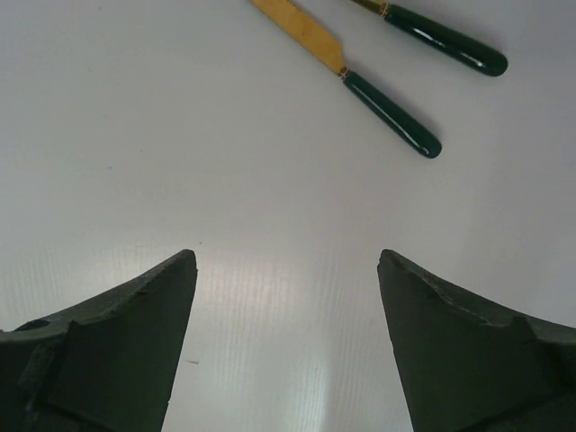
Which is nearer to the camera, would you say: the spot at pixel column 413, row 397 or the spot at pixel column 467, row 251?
spot at pixel column 413, row 397
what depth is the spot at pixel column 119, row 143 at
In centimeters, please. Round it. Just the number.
24
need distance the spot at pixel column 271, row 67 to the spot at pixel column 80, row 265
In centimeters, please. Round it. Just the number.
21
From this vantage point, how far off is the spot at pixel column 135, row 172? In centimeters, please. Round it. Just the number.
25
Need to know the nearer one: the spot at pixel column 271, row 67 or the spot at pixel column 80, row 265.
spot at pixel column 271, row 67
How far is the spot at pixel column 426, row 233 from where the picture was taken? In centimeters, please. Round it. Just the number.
26
